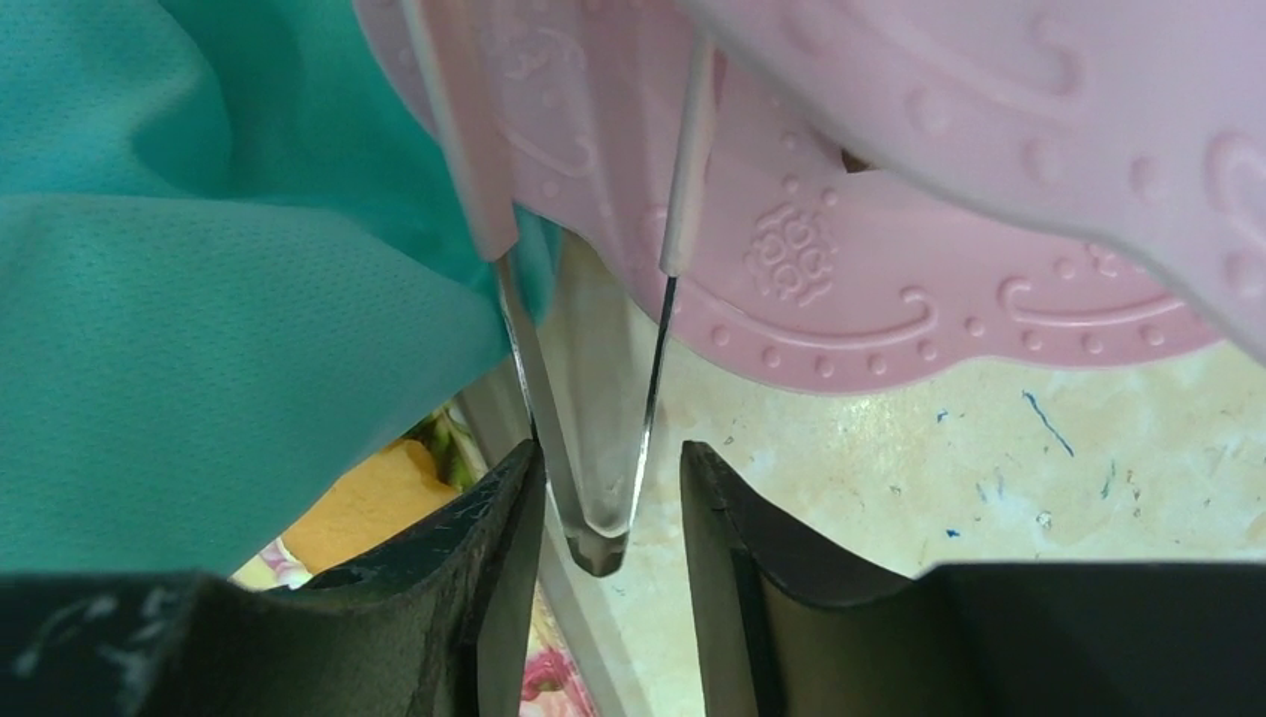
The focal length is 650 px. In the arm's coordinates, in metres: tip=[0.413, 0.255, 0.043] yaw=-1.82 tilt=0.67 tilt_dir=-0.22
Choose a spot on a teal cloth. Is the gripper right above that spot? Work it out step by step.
Teal cloth: pixel (248, 295)
Spot straight below the gripper: (619, 425)
Gap right in the image ≈ -0.054 m
Gap up in the image ≈ 0.040 m
Image right, in the arm's axes = (cos(yaw), sin(yaw)) = (cos(-1.82), sin(-1.82)) = (-0.247, -0.969)
Image up, in the arm's axes = (-sin(yaw), cos(yaw)) = (0.969, -0.247)
Move = gap right × image right + gap up × image up = -0.054 × (-0.247, -0.969) + 0.040 × (0.969, -0.247) = (0.052, 0.042) m
Target = tip + move = (0.413, 0.255) + (0.052, 0.042) = (0.465, 0.297) m
Distance to move = √(0.052² + 0.042²) = 0.067 m
Lined up (within 0.02 m)? 0.067 ≥ 0.02, so no
